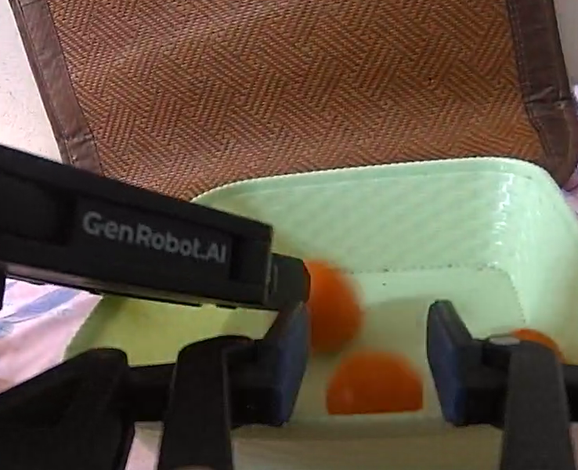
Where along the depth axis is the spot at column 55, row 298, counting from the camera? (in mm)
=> 337
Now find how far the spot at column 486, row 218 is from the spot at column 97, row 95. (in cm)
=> 30
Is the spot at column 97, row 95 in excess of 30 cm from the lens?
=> yes
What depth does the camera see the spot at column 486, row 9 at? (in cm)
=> 35
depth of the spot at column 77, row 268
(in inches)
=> 4
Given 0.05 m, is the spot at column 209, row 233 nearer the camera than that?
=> no
